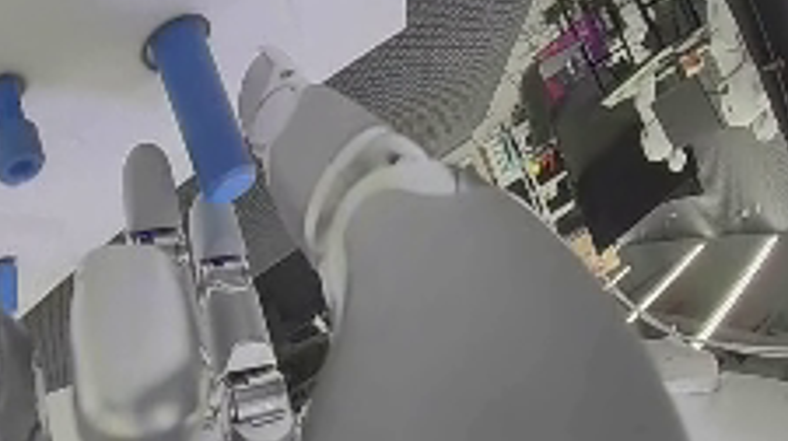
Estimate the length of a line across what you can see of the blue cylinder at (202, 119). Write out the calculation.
Physical span ≈ 4.7 cm
Endpoints: (168, 21), (230, 200)
Span in the image = √((230 − 168)² + (200 − 21)²) = 189 px
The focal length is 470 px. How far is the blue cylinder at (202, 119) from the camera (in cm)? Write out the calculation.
Distance from the camera = focal length × physical span / span in the image = 470 × 4.7 / 189 = 11.7 cm
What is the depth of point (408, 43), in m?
0.249
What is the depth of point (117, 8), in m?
0.107
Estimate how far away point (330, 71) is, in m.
0.223
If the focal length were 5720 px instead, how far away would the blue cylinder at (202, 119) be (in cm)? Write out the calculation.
Distance from the camera = focal length × physical span / span in the image = 5720 × 4.7 / 189 = 142.2 cm
